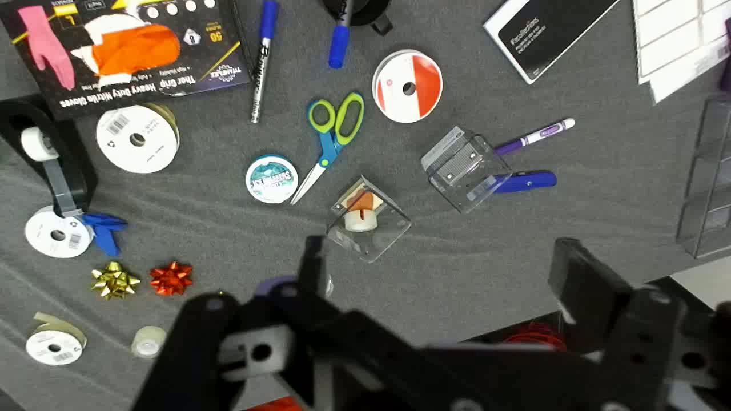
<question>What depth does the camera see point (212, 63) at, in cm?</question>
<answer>About 50.4cm.</answer>
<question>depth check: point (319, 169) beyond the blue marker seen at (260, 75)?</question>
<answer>Yes.</answer>
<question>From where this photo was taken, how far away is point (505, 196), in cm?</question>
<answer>About 77.5cm.</answer>
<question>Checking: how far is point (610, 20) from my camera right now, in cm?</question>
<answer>About 64.7cm.</answer>
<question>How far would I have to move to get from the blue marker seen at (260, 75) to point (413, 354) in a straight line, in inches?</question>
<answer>About 21.5in.</answer>
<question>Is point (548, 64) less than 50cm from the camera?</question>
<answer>No.</answer>
